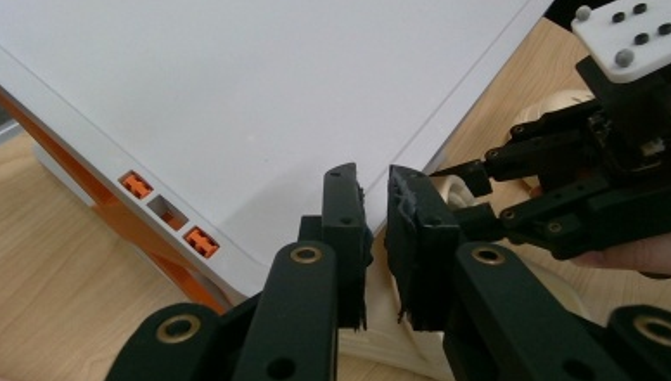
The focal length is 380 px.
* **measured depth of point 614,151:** 17.5 centimeters.
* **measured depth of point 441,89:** 14.8 centimeters.
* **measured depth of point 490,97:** 40.2 centimeters.
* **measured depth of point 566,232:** 16.5 centimeters.
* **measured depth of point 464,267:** 7.1 centimeters.
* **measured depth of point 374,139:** 12.5 centimeters.
